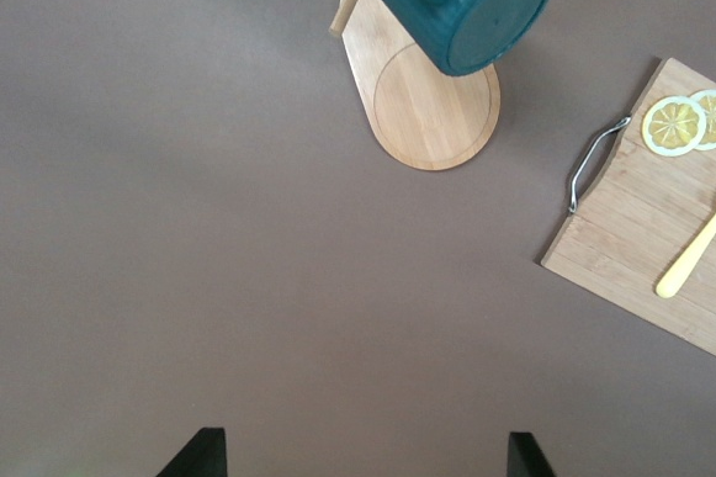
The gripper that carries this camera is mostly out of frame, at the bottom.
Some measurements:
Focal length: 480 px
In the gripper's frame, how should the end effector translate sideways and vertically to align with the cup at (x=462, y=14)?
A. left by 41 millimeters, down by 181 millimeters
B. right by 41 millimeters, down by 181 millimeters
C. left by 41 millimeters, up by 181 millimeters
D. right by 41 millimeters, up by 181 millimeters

D. right by 41 millimeters, up by 181 millimeters

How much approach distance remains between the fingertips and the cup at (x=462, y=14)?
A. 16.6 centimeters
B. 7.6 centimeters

B. 7.6 centimeters

